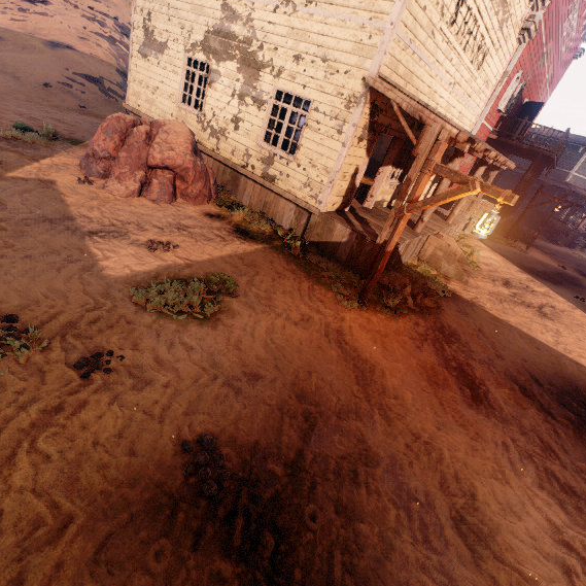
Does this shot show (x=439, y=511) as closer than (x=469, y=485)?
Yes

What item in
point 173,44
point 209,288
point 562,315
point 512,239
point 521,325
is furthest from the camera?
point 512,239

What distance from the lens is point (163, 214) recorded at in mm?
7809

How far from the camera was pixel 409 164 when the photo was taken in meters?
11.5

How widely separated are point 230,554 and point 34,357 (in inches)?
114

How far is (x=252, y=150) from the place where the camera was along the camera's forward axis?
9.58m

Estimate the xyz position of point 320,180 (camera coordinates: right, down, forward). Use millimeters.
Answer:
(697, -2896, 8482)

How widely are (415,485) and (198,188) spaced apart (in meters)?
8.13

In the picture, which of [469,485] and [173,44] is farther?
[173,44]

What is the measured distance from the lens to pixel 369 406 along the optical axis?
4.75m

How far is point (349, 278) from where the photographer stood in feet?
26.5

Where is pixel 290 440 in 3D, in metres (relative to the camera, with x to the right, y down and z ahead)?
(-0.03, 1.71, 3.85)

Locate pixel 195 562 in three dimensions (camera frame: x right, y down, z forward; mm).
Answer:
(-783, 2141, 2617)

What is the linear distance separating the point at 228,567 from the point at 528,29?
17.9 meters

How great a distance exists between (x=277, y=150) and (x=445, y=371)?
22.5 ft

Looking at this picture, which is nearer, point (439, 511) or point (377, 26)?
point (439, 511)

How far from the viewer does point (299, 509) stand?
3.25m

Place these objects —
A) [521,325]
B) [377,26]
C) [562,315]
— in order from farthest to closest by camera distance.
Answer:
[562,315] > [521,325] > [377,26]

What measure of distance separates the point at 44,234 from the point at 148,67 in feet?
30.4

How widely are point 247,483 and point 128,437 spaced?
1.28 metres

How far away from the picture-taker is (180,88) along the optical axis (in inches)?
423

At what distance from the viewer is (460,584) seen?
126 inches

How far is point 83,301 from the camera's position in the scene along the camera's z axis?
14.9 ft
